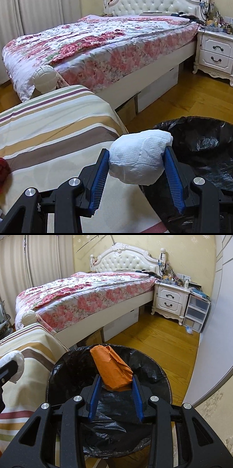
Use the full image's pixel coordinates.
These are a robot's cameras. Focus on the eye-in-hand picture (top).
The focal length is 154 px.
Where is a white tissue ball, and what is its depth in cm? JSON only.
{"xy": [140, 159], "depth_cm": 10.9}
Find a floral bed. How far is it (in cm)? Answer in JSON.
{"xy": [109, 44], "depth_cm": 69.9}
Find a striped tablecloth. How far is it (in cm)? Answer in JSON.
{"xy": [54, 126], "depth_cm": 22.5}
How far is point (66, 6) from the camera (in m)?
2.214
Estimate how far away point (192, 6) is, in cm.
154.5
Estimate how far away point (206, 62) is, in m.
1.543
